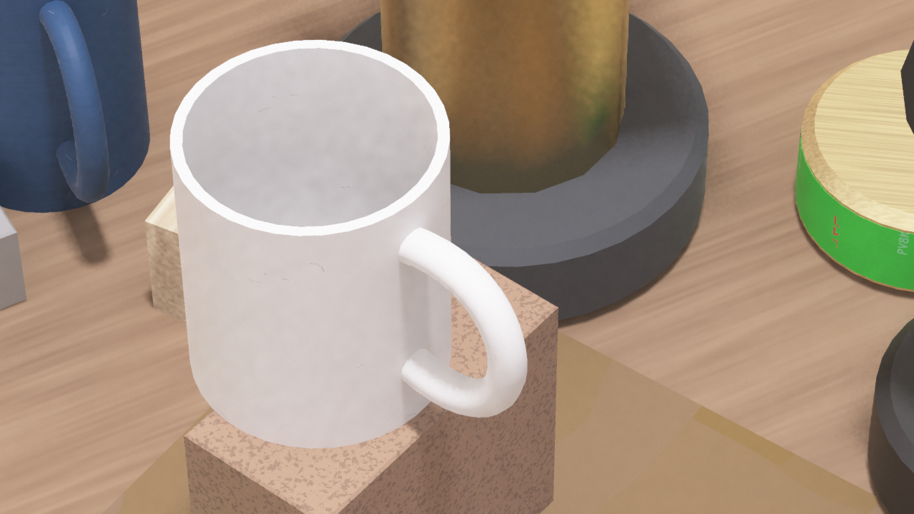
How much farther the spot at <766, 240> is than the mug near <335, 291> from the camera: 259 millimeters.
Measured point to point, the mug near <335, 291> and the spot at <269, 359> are 32 millimeters apart.
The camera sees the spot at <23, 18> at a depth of 1042 millimeters.
